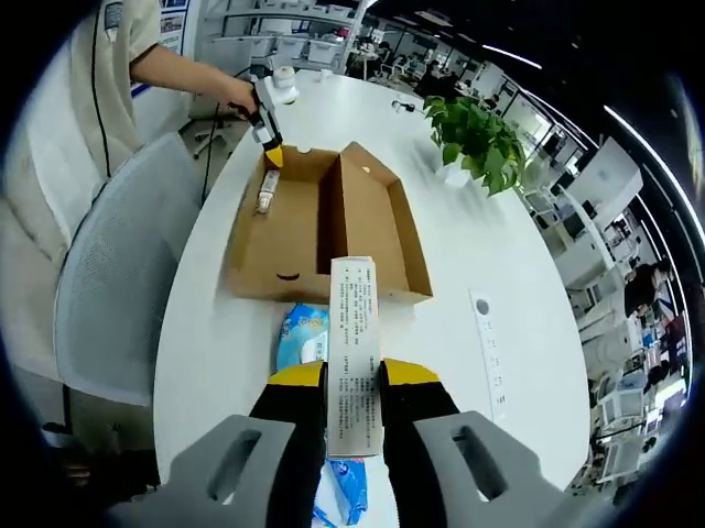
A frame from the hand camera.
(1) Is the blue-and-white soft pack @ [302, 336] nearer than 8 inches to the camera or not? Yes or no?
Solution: no
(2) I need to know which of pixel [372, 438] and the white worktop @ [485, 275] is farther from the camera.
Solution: the white worktop @ [485, 275]
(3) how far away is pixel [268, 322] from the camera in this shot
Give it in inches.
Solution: about 12.3 inches
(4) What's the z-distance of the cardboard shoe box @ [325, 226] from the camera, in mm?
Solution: about 437 millimeters
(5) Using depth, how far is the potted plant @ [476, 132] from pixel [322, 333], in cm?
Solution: about 61.2 centimeters
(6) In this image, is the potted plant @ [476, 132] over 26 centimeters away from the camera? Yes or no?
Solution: yes
